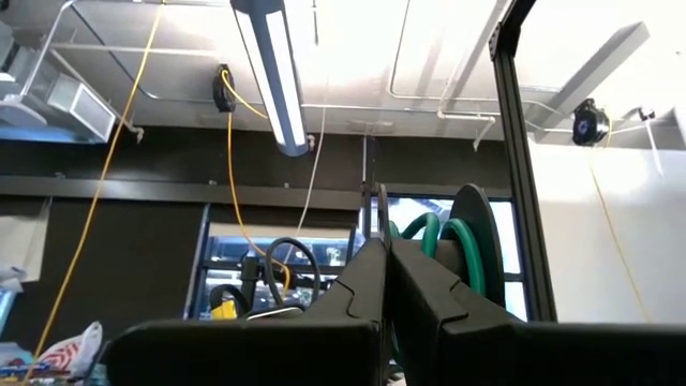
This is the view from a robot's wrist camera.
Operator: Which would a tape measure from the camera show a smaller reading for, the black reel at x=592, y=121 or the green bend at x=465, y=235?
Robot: the green bend
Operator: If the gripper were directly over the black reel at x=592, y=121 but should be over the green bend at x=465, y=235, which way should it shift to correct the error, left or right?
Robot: left
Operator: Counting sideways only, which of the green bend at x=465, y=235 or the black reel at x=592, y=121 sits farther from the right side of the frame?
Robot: the green bend
